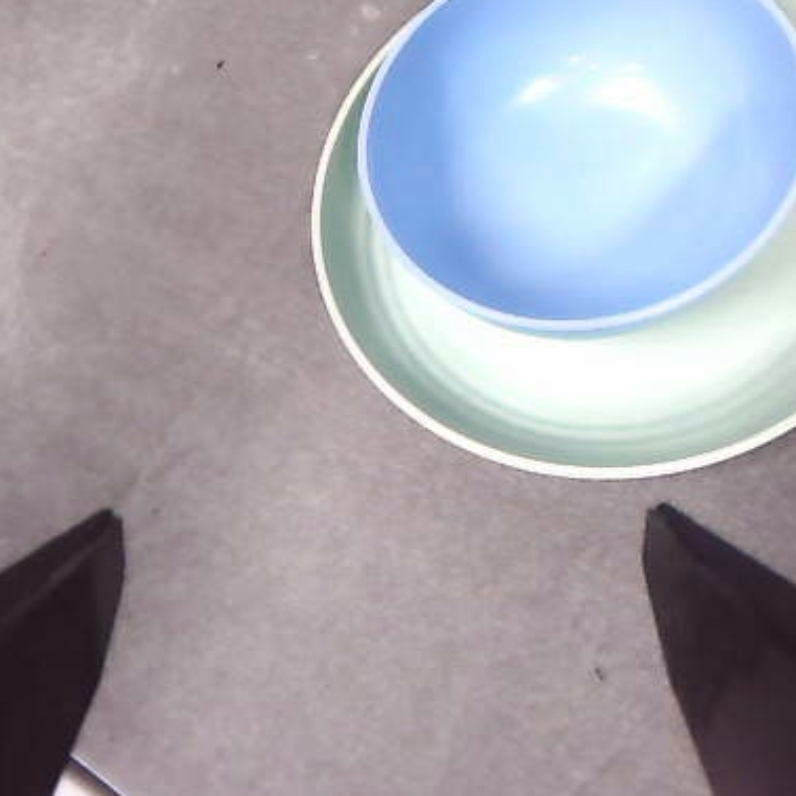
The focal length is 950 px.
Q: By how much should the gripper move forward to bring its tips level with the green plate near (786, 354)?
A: 0.171 m or so.
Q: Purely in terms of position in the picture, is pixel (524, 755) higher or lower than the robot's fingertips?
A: Pixel (524, 755) is lower in the picture.
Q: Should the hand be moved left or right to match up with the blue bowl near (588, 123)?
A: Right, I think.
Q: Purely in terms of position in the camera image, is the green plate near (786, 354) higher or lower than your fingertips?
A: The green plate near (786, 354) is higher in the camera image.
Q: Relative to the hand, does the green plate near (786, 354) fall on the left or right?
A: Easy: right.
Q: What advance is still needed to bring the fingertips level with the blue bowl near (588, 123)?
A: The blue bowl near (588, 123): 0.258 m.
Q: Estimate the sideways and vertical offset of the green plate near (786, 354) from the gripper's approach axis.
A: Shift 0.127 m right and 0.050 m down.
